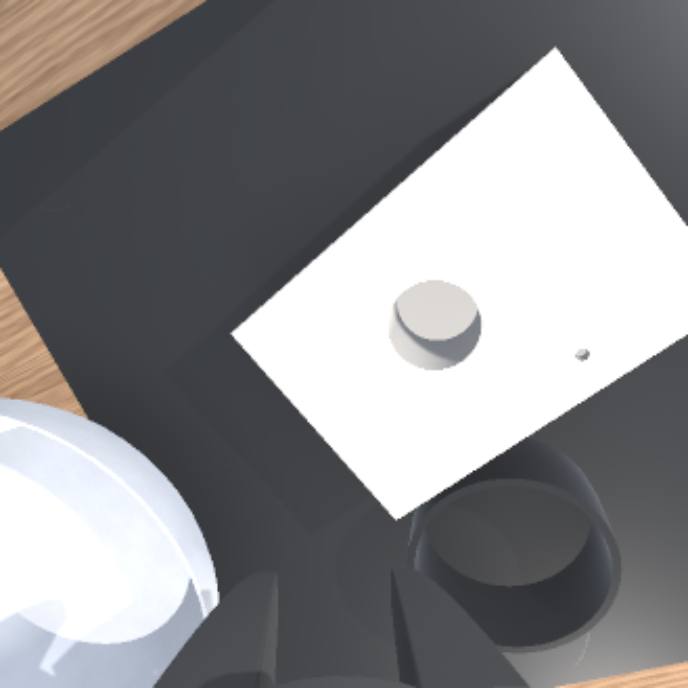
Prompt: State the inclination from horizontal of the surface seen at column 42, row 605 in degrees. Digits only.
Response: 0

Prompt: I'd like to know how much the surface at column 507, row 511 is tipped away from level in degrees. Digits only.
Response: 0

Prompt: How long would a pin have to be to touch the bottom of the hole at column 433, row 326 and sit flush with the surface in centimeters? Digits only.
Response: 3.7

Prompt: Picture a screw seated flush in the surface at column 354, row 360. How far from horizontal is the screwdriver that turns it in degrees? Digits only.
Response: 90

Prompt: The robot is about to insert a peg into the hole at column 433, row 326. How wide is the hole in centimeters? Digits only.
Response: 3.1

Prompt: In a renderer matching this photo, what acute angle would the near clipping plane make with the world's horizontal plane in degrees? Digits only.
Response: 19

